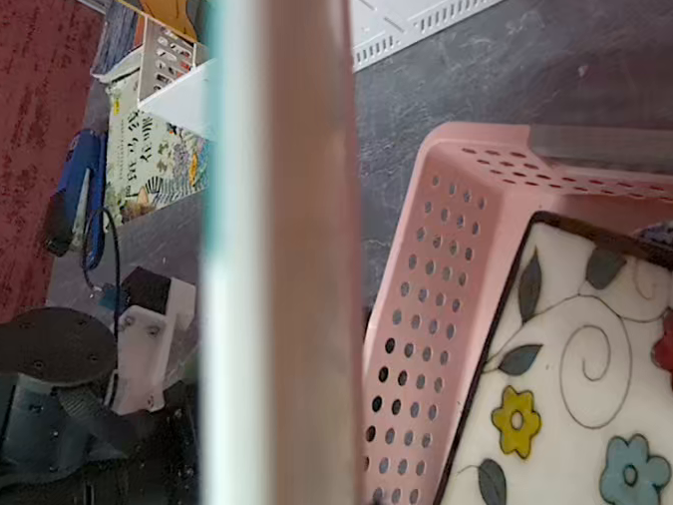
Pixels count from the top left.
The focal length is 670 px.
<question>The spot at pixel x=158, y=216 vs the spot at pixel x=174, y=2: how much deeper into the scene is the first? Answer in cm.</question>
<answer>approximately 20.1 centimeters</answer>
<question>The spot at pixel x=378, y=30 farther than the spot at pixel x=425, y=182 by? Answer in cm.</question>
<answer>approximately 11.0 centimeters</answer>
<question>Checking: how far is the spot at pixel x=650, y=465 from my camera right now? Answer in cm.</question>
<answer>approximately 28.1 centimeters</answer>
